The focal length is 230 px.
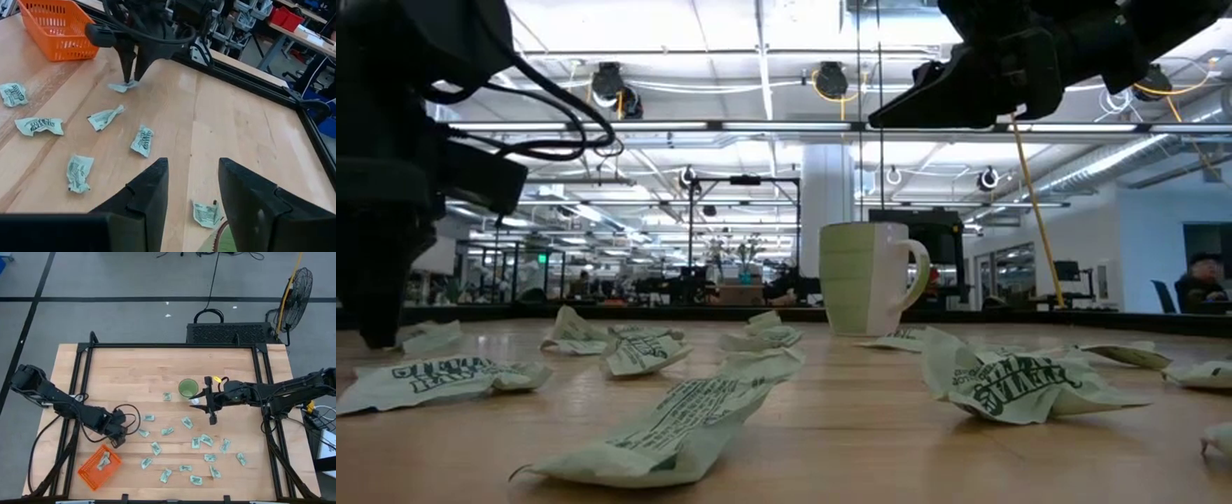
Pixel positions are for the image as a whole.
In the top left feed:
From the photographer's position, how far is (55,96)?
35.9 cm

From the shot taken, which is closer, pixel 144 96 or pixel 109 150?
pixel 109 150

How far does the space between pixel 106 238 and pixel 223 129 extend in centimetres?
43.3

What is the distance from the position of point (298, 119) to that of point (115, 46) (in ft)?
1.637

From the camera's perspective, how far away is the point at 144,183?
0.250 ft

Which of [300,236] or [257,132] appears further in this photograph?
[257,132]

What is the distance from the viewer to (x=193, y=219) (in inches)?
11.44

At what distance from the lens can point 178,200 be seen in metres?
0.303

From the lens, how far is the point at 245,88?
0.613m

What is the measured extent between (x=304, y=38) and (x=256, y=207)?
7.744 feet

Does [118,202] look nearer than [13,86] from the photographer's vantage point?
Yes

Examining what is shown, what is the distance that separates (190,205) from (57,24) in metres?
0.470

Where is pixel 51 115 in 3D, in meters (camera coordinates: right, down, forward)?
(-0.167, -0.015, 0.330)

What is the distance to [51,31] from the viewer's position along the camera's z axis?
1.622 feet

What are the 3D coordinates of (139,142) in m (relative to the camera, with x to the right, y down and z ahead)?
(-0.043, 0.025, 0.344)

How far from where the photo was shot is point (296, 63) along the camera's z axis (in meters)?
3.751

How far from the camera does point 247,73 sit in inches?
25.86
